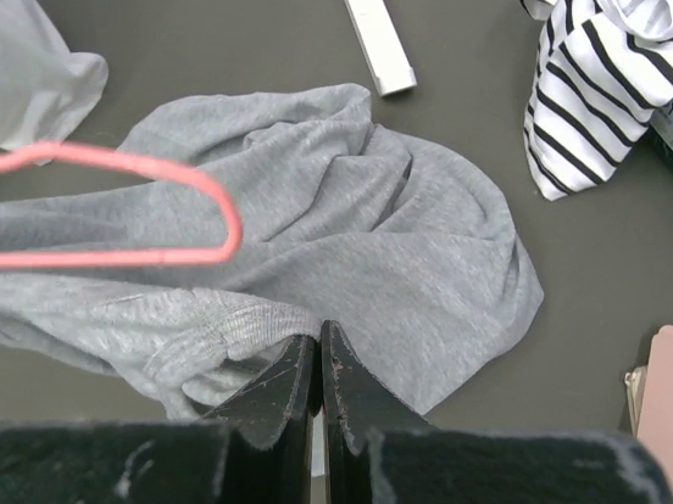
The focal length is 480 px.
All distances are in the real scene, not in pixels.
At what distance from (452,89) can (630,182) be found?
15.4 centimetres

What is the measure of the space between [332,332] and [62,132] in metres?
0.44

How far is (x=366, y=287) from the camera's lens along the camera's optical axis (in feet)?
1.03

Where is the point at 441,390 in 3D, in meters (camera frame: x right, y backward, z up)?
(0.064, -0.288, -0.084)

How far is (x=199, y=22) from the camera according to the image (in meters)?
0.49

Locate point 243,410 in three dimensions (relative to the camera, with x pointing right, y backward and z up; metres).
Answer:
(-0.016, -0.080, -0.027)

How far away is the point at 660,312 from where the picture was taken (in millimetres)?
301

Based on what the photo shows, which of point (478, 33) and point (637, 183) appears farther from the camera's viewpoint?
point (478, 33)

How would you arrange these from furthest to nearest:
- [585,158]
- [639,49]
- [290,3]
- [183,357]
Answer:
[290,3]
[585,158]
[639,49]
[183,357]

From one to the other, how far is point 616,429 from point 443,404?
101 mm

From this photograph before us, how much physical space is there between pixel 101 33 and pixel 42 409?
0.39 metres

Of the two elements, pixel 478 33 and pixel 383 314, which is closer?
pixel 383 314

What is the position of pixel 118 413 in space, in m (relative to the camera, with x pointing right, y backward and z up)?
(-0.156, -0.335, -0.116)

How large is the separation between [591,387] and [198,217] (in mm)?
285

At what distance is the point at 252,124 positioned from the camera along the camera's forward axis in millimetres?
374

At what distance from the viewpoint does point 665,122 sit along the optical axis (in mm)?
313

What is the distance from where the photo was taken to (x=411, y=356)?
0.979ft

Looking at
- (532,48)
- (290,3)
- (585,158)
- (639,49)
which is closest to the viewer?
(639,49)

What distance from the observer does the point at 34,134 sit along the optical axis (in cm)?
43.3

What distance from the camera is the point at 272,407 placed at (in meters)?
0.08

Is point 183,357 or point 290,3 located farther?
point 290,3

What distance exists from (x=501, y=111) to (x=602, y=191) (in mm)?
101

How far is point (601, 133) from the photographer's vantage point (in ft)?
1.03
